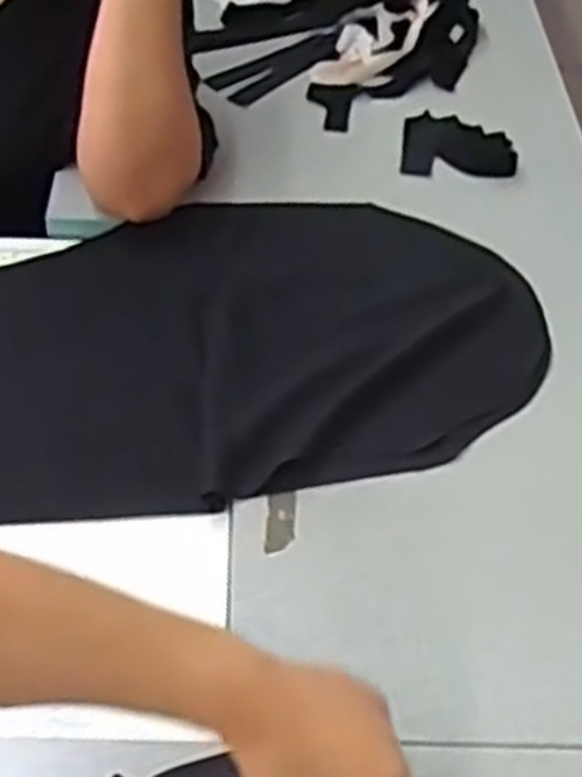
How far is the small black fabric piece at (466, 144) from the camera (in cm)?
118.8
